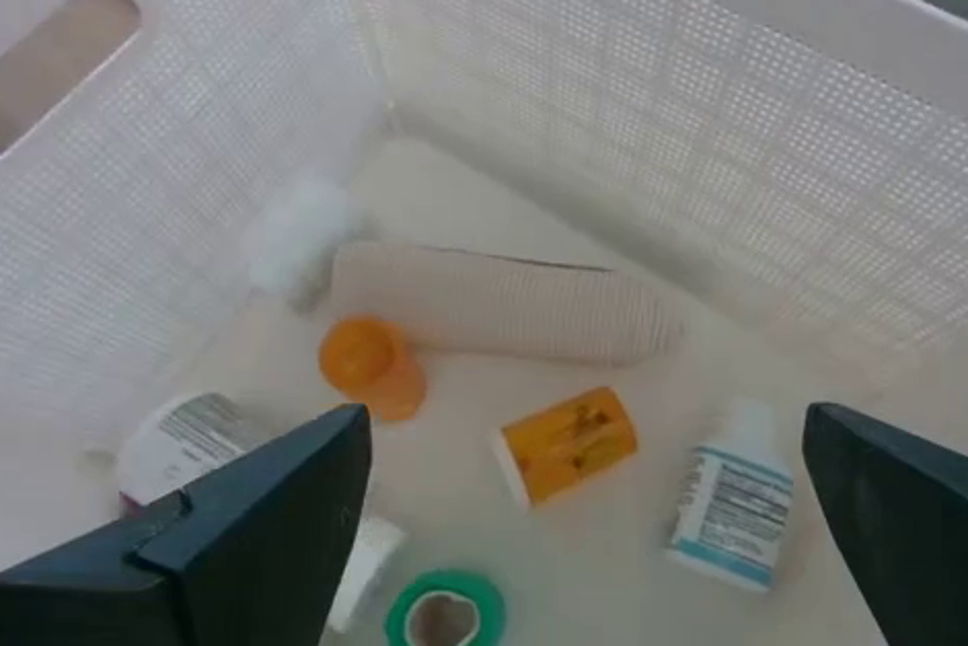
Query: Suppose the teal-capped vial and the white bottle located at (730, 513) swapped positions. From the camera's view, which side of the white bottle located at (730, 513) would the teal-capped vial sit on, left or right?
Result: right
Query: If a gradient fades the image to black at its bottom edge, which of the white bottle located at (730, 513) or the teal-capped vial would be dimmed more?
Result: the teal-capped vial
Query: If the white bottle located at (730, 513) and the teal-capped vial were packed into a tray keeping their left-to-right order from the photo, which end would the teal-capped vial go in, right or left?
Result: left
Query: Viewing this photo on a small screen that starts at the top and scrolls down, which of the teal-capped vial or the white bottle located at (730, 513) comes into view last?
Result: the teal-capped vial
